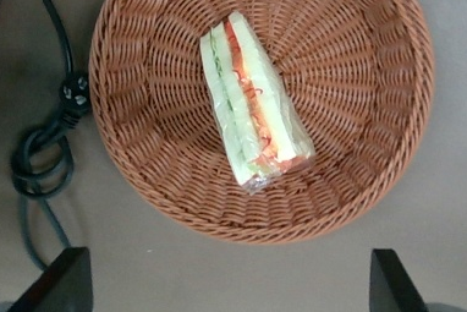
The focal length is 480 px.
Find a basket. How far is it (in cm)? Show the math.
Pixel: (346, 72)
Opposite edges: (91, 74), (432, 74)
Size in pixels = 432 − 91 = 341 px
Real size ≈ 28.9 cm
Distance from the camera = focal length × real size / size in pixels = 480 × 28.9 / 341 = 40.7 cm
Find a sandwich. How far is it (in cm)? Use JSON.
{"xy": [251, 108], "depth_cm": 36.3}
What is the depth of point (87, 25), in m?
0.453
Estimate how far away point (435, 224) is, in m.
0.484
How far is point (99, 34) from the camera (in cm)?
39.9
